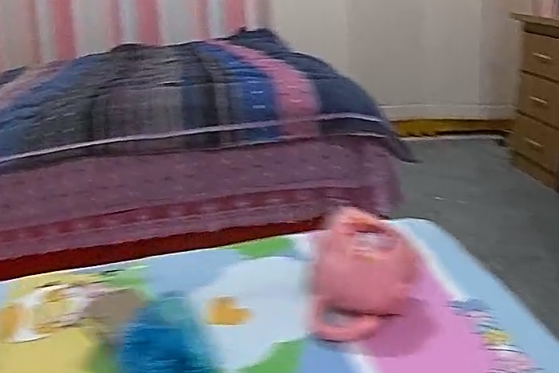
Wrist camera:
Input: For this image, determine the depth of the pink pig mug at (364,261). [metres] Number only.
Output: 0.353
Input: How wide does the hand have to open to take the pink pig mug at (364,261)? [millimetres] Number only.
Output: 75
